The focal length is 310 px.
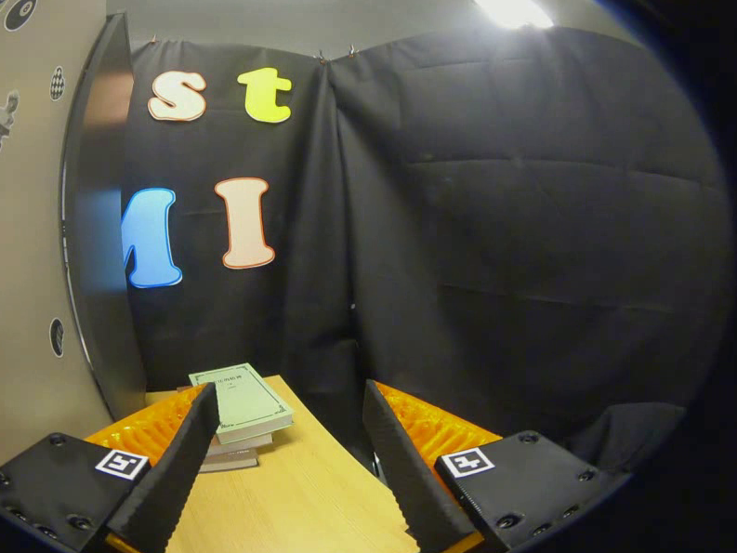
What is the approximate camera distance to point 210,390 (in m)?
0.133

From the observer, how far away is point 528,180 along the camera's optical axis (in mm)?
688

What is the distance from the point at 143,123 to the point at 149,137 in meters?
0.060

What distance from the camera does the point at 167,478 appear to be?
0.187ft

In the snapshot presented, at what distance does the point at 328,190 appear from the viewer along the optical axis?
3.162 ft

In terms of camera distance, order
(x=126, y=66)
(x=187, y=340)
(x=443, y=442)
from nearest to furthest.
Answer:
(x=443, y=442), (x=126, y=66), (x=187, y=340)

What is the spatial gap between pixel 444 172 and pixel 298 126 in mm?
555

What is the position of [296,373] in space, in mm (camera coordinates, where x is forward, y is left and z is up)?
(1027, 248, -411)

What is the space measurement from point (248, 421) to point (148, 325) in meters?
0.444

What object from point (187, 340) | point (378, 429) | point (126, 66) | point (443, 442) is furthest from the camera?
point (187, 340)

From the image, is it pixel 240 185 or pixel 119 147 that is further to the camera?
pixel 240 185

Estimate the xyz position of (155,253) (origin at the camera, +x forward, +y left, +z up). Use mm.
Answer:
(634, 555, 68)

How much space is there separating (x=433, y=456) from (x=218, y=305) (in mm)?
859

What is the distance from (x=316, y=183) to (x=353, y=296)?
1.492ft

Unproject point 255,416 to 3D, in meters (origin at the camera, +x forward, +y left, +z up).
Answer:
(0.499, 0.205, -0.322)

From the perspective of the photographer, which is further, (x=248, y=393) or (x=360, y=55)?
(x=360, y=55)

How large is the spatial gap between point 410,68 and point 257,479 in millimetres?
1332

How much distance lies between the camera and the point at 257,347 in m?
0.920

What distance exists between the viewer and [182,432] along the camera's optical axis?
8.4 centimetres

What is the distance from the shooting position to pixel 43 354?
0.135 meters

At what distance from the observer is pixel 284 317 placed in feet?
3.239

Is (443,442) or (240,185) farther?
(240,185)

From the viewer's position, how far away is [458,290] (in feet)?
2.679
